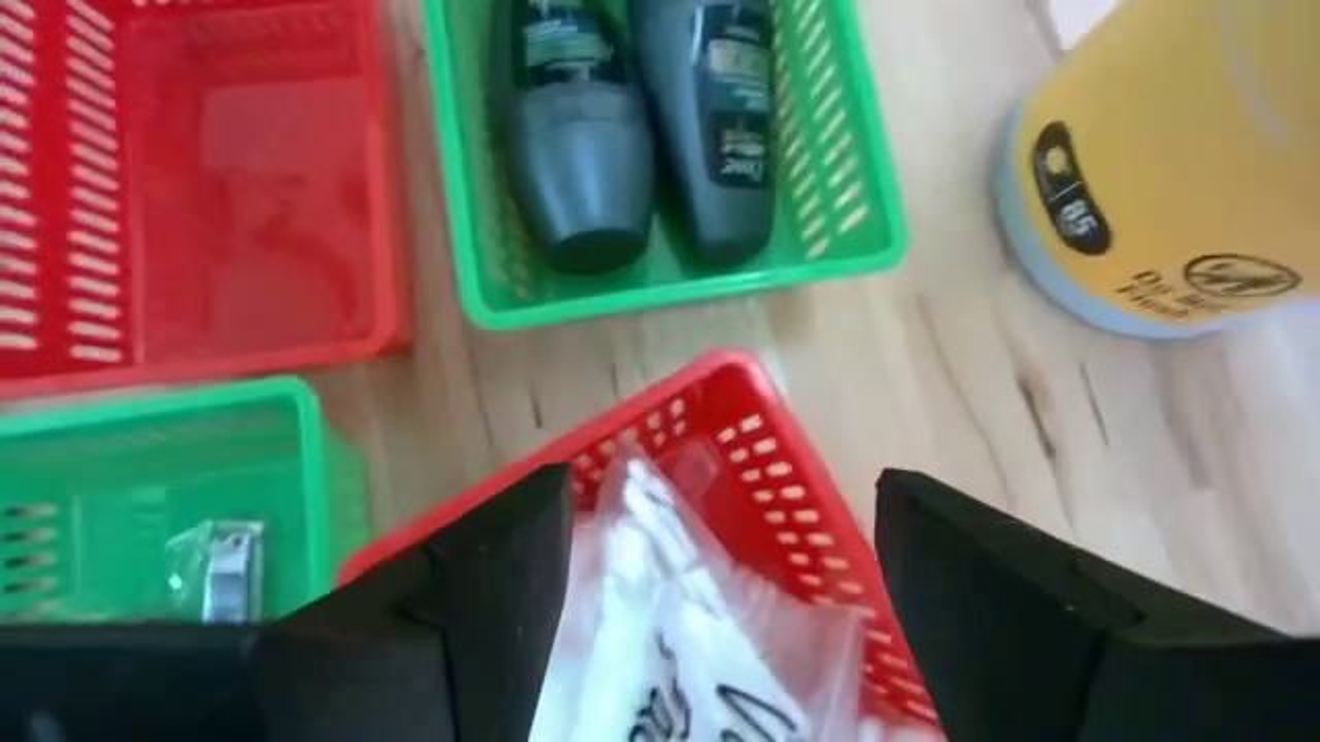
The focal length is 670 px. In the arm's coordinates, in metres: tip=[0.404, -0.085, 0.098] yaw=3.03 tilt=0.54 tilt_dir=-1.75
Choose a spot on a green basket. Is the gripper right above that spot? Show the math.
Green basket: pixel (840, 229)
Spot straight below the gripper: (693, 491)
Gap right in the picture ≈ 0.046 m
Gap up in the picture ≈ 0.076 m
Picture right, in the arm's axes = (cos(yaw), sin(yaw)) = (cos(3.03), sin(3.03)) = (-0.994, 0.111)
Picture up, in the arm's axes = (-sin(yaw), cos(yaw)) = (-0.111, -0.994)
Move = gap right · picture right + gap up · picture up = 0.046 · (-0.994, 0.111) + 0.076 · (-0.111, -0.994) = (-0.054, -0.070) m
New position = tip + move = (0.404, -0.085) + (-0.054, -0.070) = (0.350, -0.155) m
Length of the move = √((-0.054)² + (-0.070)²) = 0.088 m
Lined up (within 0.02 m)? 0.088 ≥ 0.02, so no
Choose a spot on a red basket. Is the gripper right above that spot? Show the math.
Red basket: pixel (203, 233)
Spot straight below the gripper: (693, 491)
Gap right in the picture ≈ -0.157 m
Gap up in the picture ≈ 0.083 m
Picture right, in the arm's axes = (cos(yaw), sin(yaw)) = (cos(3.03), sin(3.03)) = (-0.994, 0.111)
Picture up, in the arm's axes = (-sin(yaw), cos(yaw)) = (-0.111, -0.994)
Move = gap right · picture right + gap up · picture up = -0.157 · (-0.994, 0.111) + 0.083 · (-0.111, -0.994) = (0.147, -0.100) m
New position = tip + move = (0.404, -0.085) + (0.147, -0.100) = (0.551, -0.185) m
Length of the move = √(0.147² + (-0.100)²) = 0.178 m
Lined up (within 0.02 m)? 0.178 ≥ 0.02, so no
